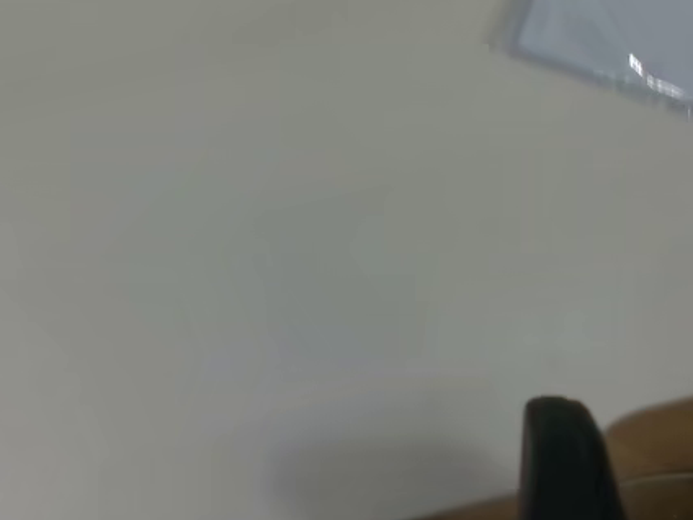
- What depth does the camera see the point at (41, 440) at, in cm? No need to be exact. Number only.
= 55
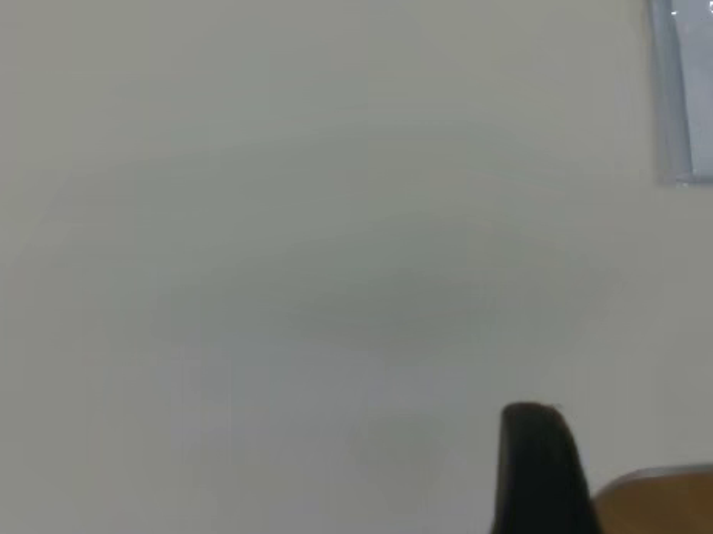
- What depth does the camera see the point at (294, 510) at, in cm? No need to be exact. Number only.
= 46
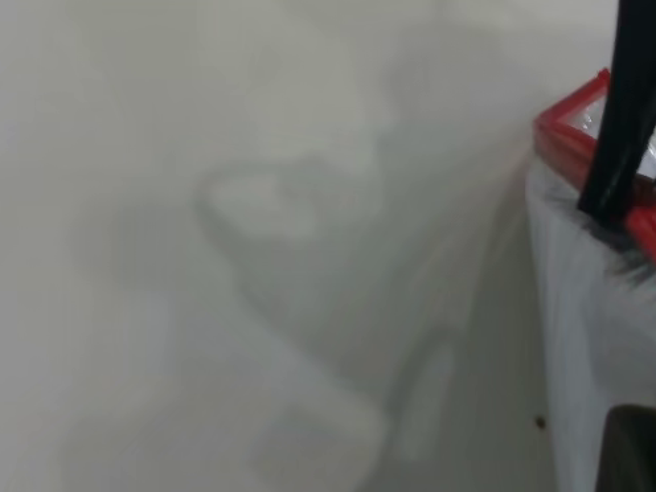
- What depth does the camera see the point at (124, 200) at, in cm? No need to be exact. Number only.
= 29
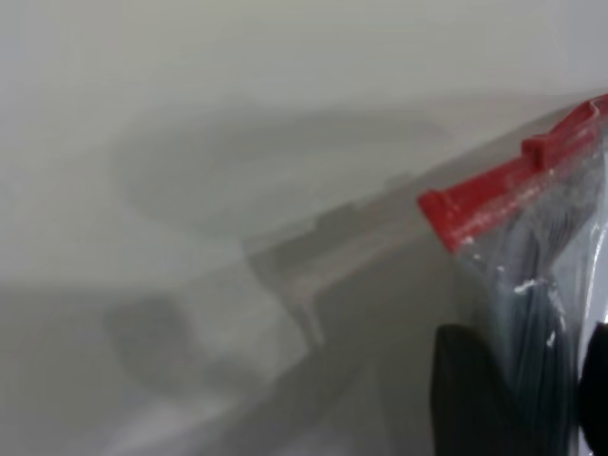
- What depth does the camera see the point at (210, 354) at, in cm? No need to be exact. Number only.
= 13
